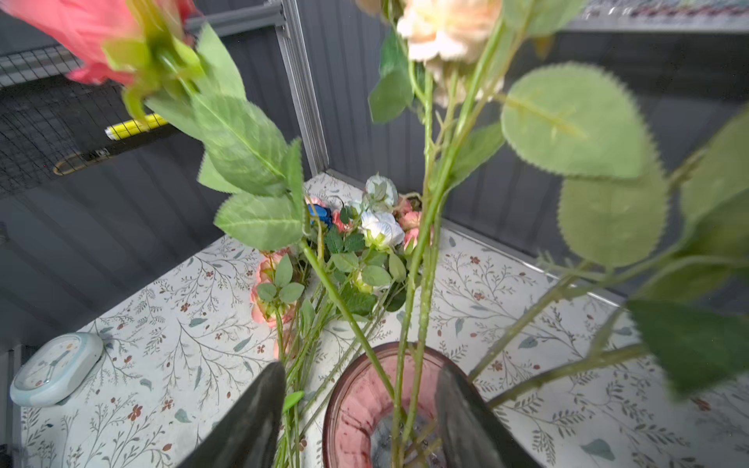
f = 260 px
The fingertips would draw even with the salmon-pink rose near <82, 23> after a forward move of 8 centimetres.
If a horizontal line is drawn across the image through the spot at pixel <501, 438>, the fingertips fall above it.
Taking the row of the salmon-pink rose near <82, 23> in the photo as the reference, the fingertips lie below it.
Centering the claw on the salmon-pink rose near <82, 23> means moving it 12 centimetres to the left and 11 centimetres up.
